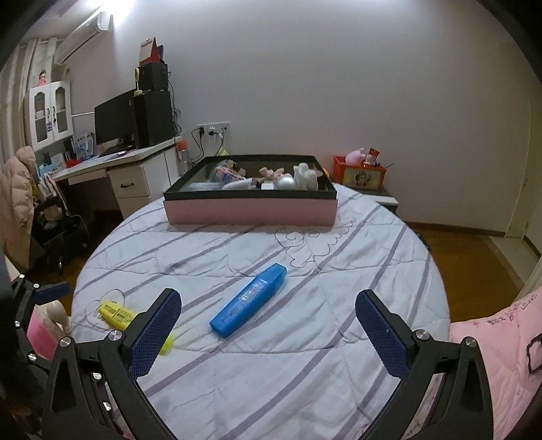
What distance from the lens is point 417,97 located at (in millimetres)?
982

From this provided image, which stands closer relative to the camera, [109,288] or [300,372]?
[300,372]

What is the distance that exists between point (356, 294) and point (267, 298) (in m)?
0.096

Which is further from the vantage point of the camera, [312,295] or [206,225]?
[206,225]

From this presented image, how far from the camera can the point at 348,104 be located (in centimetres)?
113.1

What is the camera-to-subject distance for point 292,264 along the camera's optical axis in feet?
0.827

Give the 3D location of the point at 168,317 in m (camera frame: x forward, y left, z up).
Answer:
(0.091, 0.049, -0.043)

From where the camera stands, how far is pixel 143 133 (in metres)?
1.036

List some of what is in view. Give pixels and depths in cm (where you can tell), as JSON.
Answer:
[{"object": "pink quilt", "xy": [501, 355]}, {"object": "white desk", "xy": [129, 173], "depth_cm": 97.5}, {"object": "orange crate", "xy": [359, 176], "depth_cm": 119.3}, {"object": "yellow highlighter", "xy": [117, 315], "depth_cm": 16.5}, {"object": "bedspread", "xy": [271, 355], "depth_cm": 15.4}]

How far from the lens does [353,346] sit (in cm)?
15.4

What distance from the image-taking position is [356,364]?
0.453ft

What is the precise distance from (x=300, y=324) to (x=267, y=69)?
144.2 cm

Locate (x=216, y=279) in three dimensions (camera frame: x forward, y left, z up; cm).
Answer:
(23.3, 5.7, -5.4)

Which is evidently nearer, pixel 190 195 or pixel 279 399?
pixel 279 399

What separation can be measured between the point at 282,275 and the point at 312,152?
1317mm

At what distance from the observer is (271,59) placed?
101.0 centimetres

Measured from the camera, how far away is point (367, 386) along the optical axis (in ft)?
0.388

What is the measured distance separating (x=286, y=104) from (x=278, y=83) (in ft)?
0.519
